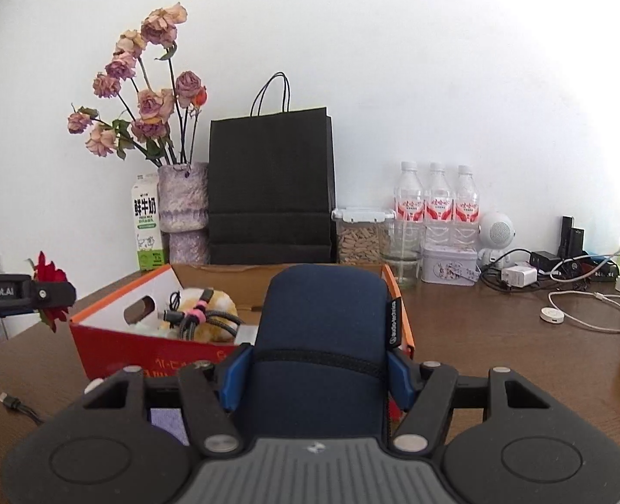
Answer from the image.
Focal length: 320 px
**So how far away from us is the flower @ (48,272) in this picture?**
185 millimeters

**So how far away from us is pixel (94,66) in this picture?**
750 millimeters

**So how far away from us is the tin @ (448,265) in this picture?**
559 millimeters

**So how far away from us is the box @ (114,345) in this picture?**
250 millimeters

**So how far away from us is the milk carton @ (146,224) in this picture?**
706 millimeters

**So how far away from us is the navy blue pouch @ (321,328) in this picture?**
126 millimeters

